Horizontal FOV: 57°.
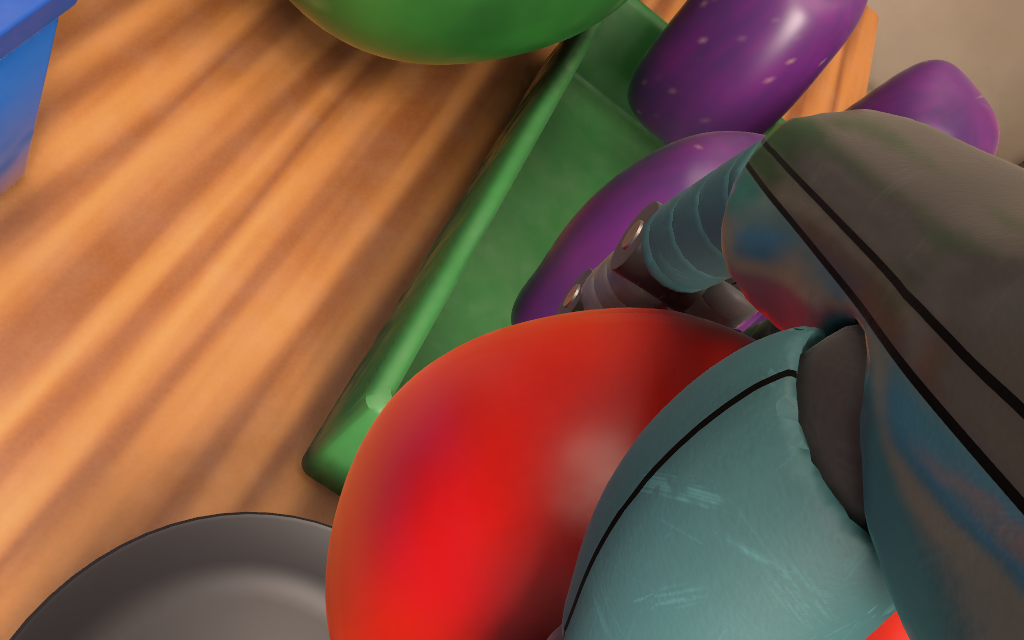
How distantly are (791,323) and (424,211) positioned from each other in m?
0.701

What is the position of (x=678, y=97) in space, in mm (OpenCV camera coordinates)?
(141, -188, 793)

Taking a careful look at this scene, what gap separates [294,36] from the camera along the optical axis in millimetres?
814

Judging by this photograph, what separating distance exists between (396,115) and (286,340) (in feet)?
0.855

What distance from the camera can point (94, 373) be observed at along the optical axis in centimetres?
59.1

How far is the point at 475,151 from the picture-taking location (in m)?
0.865

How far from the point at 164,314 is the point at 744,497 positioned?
0.604 meters

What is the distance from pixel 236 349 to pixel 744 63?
44.9 cm

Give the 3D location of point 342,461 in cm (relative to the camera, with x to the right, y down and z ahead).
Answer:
(-10.8, 9.0, 59.9)

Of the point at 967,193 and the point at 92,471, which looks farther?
the point at 92,471

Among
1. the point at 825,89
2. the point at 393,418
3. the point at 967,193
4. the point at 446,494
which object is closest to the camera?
the point at 967,193

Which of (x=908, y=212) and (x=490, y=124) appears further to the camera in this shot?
(x=490, y=124)

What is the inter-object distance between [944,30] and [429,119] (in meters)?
2.728

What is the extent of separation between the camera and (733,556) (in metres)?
0.088

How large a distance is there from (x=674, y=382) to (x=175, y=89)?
0.670 meters

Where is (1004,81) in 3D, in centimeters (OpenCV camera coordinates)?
(161.2, -78.1, 307.5)

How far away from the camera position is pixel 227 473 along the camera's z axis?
0.605 metres

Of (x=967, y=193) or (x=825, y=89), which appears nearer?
(x=967, y=193)

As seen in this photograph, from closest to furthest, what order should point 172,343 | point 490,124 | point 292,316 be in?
point 172,343 < point 292,316 < point 490,124

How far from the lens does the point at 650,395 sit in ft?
0.469

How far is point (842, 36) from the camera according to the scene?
74.7 cm

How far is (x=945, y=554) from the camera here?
6.7cm

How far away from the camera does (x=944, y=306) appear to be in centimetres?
7.6
